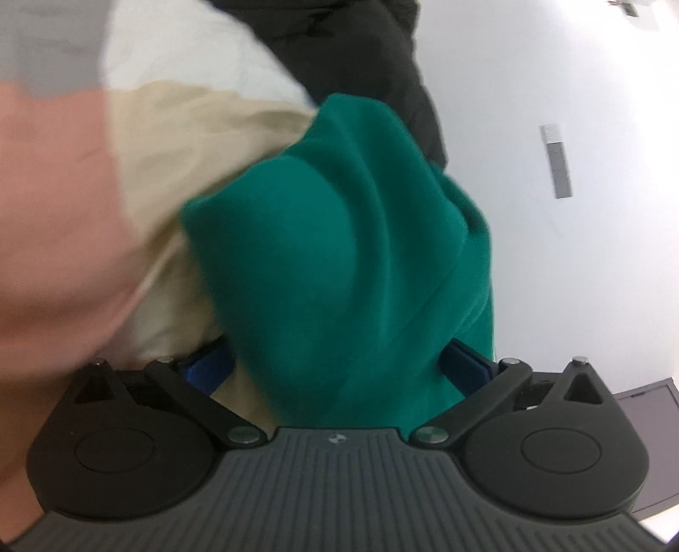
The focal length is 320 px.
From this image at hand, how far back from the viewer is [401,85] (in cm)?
28.5

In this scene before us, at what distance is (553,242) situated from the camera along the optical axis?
1.31m

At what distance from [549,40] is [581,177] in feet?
2.33

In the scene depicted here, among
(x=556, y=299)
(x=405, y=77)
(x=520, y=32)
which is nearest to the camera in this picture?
(x=405, y=77)

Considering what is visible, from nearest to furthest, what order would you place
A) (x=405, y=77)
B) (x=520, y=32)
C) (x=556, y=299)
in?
1. (x=405, y=77)
2. (x=520, y=32)
3. (x=556, y=299)

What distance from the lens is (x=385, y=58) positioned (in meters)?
0.26

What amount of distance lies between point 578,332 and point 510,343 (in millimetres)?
421

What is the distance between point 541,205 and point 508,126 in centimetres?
41.1

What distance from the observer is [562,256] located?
1308mm

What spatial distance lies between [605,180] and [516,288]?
0.76 m

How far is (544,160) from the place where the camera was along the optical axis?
3.978 feet

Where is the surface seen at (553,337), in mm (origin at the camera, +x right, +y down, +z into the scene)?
(1181, 383, 1439)

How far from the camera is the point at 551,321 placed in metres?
1.42

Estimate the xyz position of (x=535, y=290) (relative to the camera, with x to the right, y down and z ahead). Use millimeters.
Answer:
(1009, 116, 1415)

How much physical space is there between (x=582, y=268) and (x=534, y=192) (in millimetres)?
482

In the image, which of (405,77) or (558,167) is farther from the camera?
(558,167)

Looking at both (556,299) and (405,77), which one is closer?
(405,77)

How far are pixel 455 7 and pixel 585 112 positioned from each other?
0.82m

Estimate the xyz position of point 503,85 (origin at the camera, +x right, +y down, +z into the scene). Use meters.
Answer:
(0.771, -0.858, 1.167)

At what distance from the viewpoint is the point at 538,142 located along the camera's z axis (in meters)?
1.20

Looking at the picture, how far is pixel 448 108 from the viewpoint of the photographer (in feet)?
4.29

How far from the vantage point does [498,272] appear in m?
1.47
